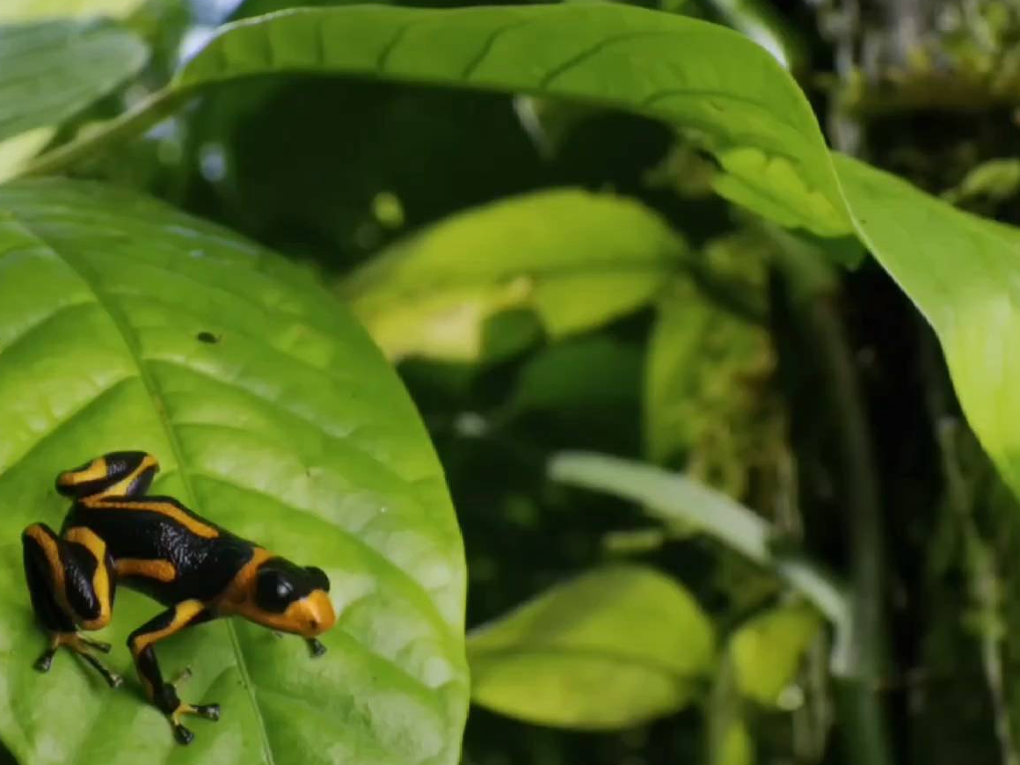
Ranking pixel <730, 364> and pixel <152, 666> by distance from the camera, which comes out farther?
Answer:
Pixel <730, 364>
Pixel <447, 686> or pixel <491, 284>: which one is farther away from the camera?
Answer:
Pixel <491, 284>
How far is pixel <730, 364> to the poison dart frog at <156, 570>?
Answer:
4.9 inches
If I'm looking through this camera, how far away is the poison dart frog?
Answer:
5.1 inches
